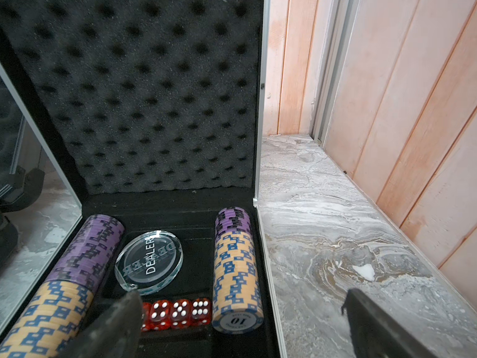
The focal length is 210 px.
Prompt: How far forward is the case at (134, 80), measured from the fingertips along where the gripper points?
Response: roughly 5.5 inches

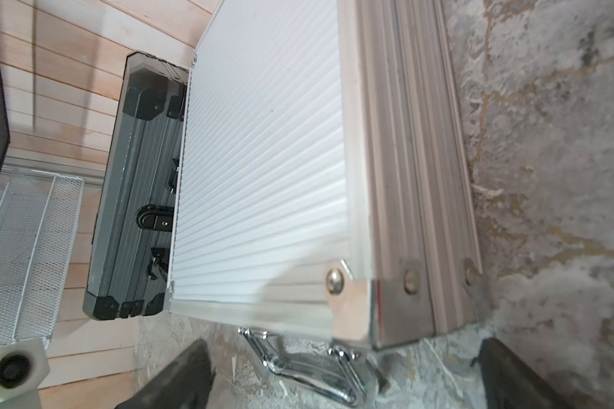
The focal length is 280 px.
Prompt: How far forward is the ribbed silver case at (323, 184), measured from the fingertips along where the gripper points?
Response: roughly 0.8 inches

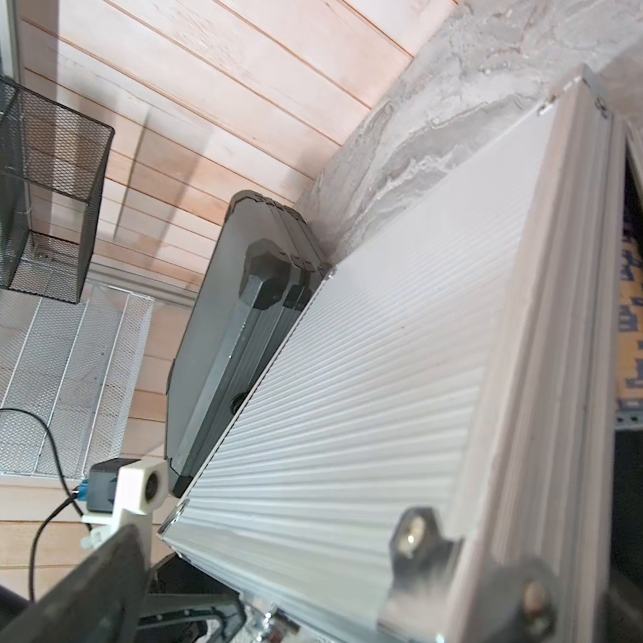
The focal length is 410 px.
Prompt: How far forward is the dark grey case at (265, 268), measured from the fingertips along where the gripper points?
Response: roughly 11.6 inches

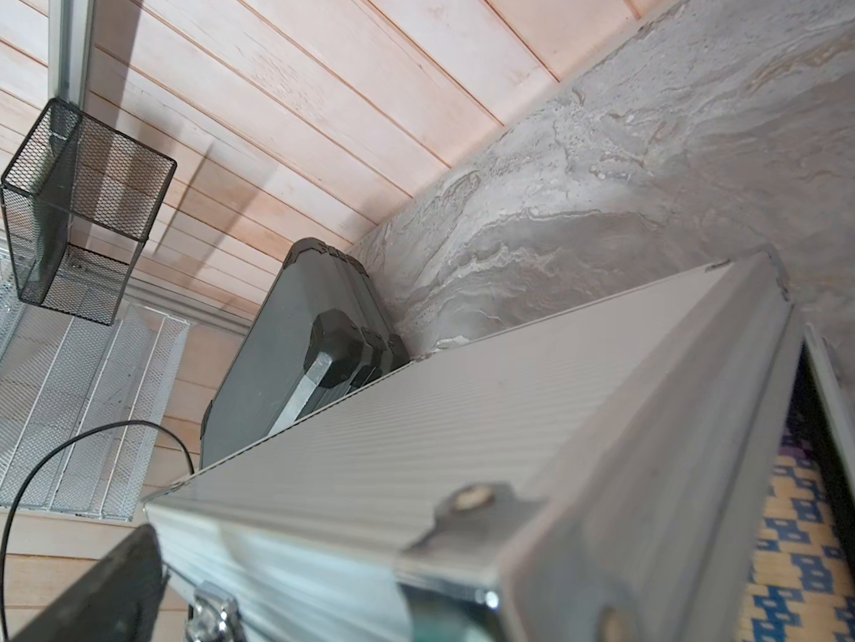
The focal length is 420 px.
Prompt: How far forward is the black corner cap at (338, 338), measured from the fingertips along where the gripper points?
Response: roughly 10.0 inches

